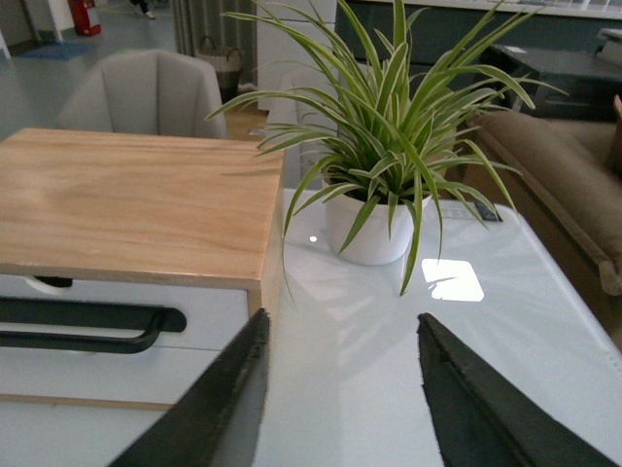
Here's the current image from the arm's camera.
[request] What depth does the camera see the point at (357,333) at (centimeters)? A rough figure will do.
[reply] 54 centimeters
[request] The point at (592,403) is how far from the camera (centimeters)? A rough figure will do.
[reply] 47 centimeters
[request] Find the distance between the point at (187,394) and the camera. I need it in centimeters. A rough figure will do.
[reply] 7 centimeters
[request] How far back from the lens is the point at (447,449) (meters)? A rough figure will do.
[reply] 0.08 meters
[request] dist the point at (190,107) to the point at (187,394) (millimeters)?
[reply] 1151 millimeters
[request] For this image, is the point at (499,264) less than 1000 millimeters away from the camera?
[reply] yes
